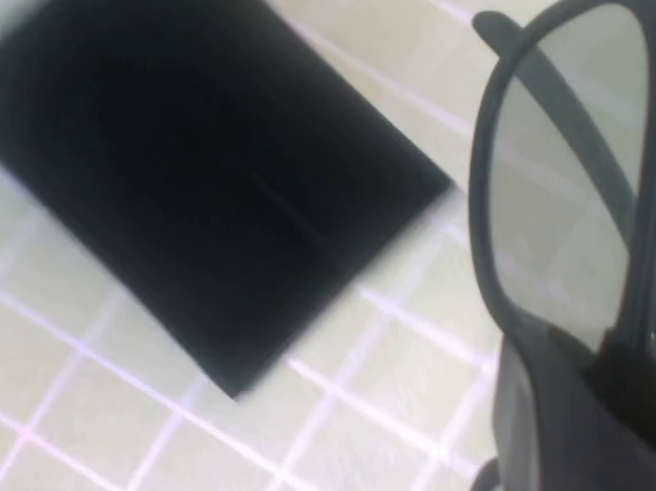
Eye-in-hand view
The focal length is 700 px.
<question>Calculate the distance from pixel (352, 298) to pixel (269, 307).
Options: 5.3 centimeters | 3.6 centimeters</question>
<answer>3.6 centimeters</answer>
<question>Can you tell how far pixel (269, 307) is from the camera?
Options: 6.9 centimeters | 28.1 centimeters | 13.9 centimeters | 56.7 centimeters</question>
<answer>28.1 centimeters</answer>
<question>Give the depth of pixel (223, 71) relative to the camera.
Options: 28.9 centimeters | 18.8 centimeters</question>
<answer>28.9 centimeters</answer>
